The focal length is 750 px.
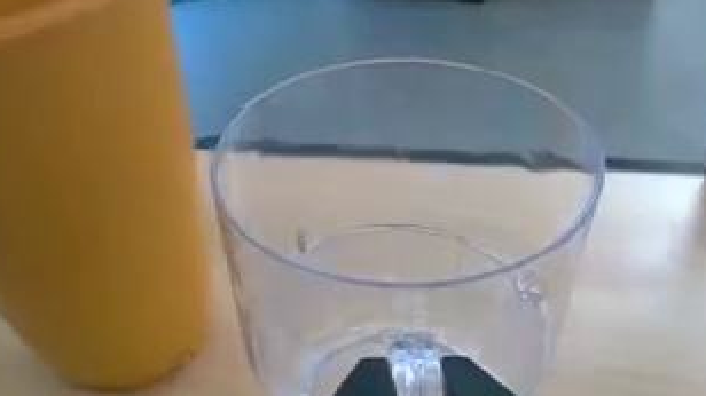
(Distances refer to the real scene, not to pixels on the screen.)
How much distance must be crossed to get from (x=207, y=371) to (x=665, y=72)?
7.736 ft

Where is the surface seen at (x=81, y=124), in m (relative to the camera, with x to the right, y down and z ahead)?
(-0.064, -0.017, 0.177)

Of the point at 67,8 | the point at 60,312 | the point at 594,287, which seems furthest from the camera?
the point at 594,287

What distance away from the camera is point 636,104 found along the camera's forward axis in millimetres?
2193

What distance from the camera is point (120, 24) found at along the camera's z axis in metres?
0.177

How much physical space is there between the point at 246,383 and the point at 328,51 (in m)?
2.497

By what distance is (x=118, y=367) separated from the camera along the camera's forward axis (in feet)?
0.747

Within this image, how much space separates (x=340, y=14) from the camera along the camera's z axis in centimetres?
290.7

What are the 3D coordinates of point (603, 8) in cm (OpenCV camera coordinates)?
(89.6, -67.3, 272.9)

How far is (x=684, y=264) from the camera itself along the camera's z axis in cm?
25.5

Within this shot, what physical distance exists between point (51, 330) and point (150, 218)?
0.049 m

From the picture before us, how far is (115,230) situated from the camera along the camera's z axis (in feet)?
0.649

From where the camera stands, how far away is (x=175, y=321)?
23.0 cm

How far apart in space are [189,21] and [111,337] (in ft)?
9.661

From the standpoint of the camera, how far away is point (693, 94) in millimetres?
2197

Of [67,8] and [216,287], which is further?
[216,287]

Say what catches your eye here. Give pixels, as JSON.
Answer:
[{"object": "small clear glass cup", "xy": [404, 243]}]
